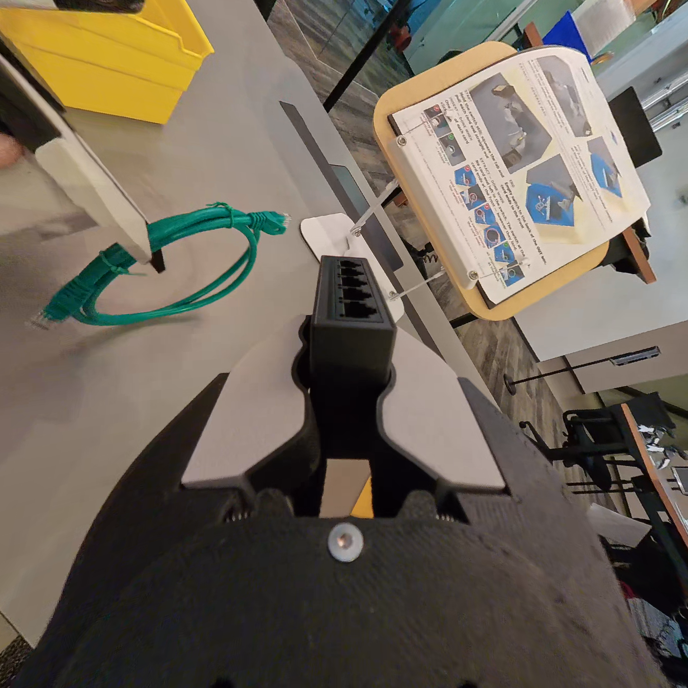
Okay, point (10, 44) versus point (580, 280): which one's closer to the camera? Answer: Point (10, 44).
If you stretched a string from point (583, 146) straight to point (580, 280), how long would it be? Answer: 442.9 cm.
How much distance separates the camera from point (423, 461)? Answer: 6.7 cm.
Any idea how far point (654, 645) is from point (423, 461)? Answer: 428.5 cm.
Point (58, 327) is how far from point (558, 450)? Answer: 286.5 cm.
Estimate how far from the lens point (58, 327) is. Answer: 20.7 cm.
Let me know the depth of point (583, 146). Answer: 41.2 cm.
